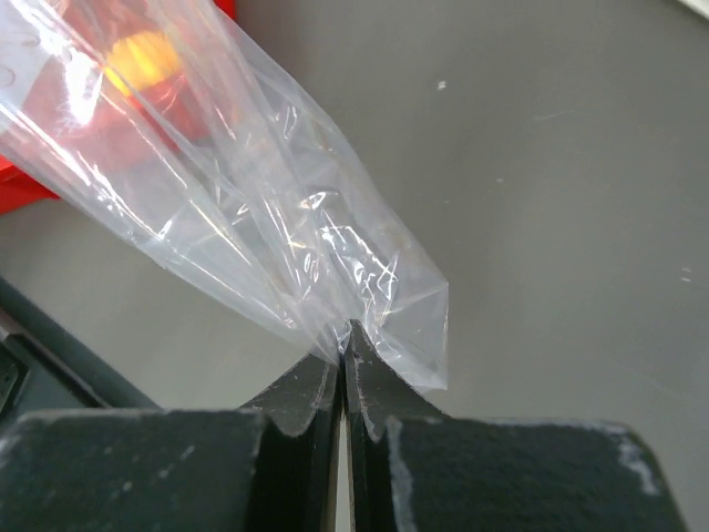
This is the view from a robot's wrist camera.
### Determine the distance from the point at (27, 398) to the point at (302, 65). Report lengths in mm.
380 millimetres

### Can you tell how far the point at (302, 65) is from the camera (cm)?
33 centimetres

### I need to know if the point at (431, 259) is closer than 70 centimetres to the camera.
yes

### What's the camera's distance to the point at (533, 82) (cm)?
27 centimetres

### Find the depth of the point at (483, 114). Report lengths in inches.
11 inches

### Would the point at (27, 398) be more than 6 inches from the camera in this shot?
yes

